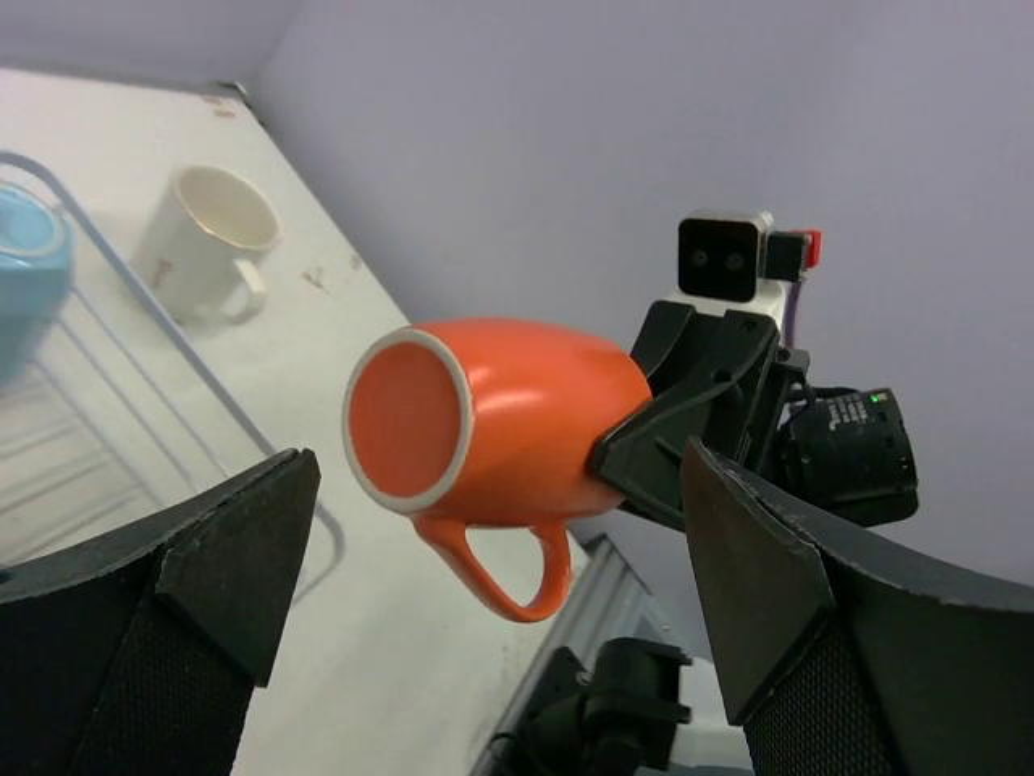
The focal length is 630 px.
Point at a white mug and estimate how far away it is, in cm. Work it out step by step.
Pixel: (199, 265)
Edges: (150, 220), (259, 273)
Apparent size = sqrt((259 - 150)**2 + (273 - 220)**2) = 121 px
Physical size ~ 8.5 cm
Distance = focal length * physical size / apparent size = 630 * 8.5 / 121 = 44.3 cm
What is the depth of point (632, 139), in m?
0.654
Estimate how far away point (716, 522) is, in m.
0.121
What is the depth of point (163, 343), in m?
0.495
